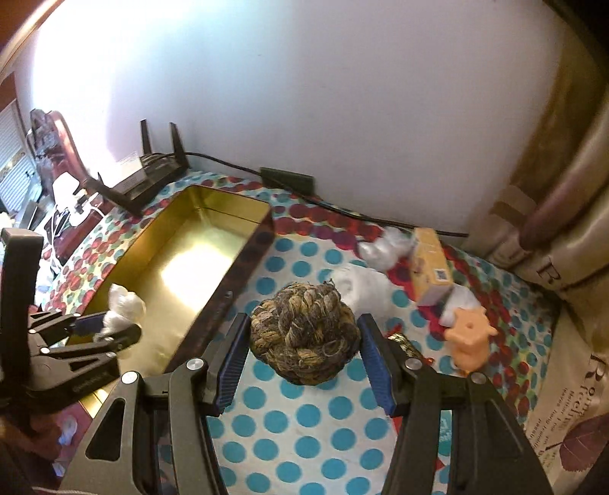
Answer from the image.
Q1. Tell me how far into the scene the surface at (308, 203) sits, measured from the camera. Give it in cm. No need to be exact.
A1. about 37 cm

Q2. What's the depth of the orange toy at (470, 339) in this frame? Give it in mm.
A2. about 171 mm

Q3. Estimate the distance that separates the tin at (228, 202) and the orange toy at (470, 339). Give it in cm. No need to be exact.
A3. about 34 cm

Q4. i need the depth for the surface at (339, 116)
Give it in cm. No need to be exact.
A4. about 27 cm

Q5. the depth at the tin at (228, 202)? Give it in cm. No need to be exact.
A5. about 32 cm

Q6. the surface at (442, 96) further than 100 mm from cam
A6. yes

